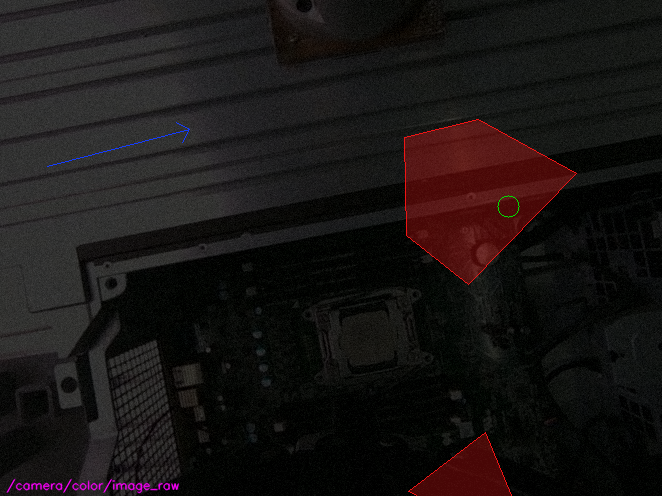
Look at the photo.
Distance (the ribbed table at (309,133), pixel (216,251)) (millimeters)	212
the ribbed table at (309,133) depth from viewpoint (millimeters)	387
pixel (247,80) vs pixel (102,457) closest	pixel (102,457)
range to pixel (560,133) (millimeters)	382
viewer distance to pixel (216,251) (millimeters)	211
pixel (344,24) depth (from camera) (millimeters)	356
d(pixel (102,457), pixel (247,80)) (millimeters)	327
